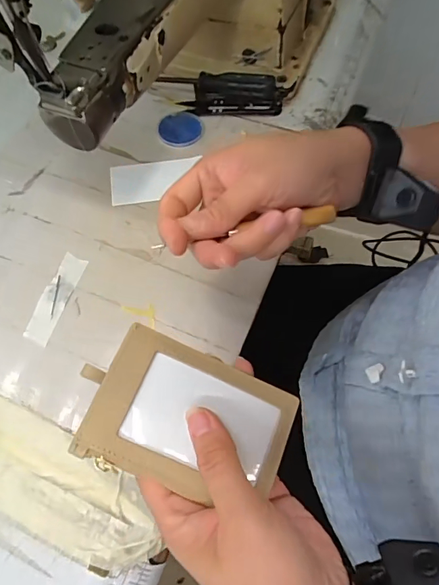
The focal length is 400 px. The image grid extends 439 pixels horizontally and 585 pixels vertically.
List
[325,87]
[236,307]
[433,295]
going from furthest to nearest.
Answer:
1. [325,87]
2. [236,307]
3. [433,295]

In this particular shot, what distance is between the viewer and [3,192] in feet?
1.326

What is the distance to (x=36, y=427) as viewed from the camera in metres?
0.310

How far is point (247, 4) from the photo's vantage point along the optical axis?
1.324ft

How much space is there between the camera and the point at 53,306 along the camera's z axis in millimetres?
350

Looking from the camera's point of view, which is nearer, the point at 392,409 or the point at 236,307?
the point at 392,409

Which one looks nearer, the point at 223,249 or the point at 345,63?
the point at 223,249

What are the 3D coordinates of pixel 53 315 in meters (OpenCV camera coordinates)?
(-0.144, 0.020, 0.347)

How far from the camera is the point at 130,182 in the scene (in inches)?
16.06

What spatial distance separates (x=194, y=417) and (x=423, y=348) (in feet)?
0.505

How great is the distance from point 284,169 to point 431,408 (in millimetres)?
167

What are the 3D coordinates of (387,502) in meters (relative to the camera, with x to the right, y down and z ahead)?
(0.121, 0.151, 0.287)

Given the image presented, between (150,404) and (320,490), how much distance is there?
24.8 centimetres

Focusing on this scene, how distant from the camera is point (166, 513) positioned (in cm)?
20.7

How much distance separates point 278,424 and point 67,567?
177 millimetres

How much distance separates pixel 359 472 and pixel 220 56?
1.485 feet

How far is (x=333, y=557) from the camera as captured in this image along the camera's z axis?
209mm

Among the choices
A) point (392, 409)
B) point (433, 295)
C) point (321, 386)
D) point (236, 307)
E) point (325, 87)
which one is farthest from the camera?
point (325, 87)

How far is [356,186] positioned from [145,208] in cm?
21.0

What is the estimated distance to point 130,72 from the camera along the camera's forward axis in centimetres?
28.7

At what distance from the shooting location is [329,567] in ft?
0.663

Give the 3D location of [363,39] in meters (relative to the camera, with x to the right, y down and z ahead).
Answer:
(0.195, -0.341, 0.539)

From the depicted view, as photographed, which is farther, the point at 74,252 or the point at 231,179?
the point at 74,252
